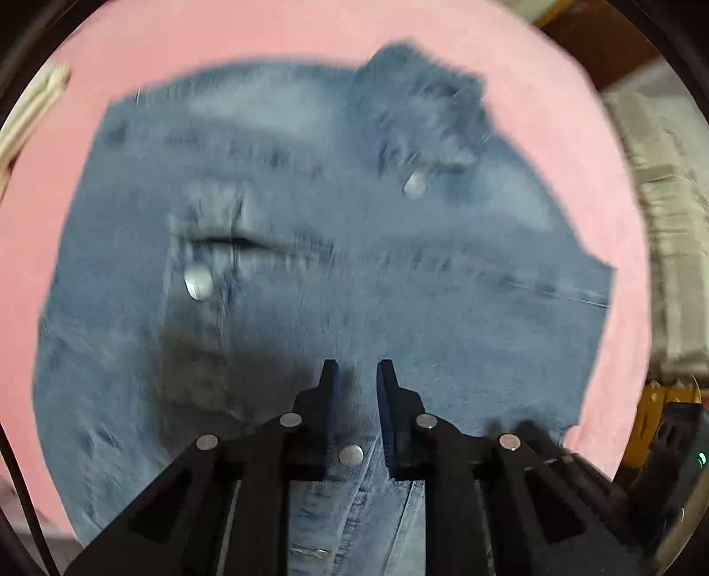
* **farthest of the surface at <508, 422> and the surface at <208, 441>:** The surface at <508, 422>.
* **camera depth of the surface at <369, 196>:** 151 mm.
* **depth to the surface at <385, 488>:** 133 mm.
* **the surface at <458, 242> camera distance:** 162 mm.
* **distant one of the surface at <269, 408>, the surface at <434, 312>:** The surface at <434, 312>.
* **the surface at <208, 441> distance from the surface at <434, 312>:** 130 mm.
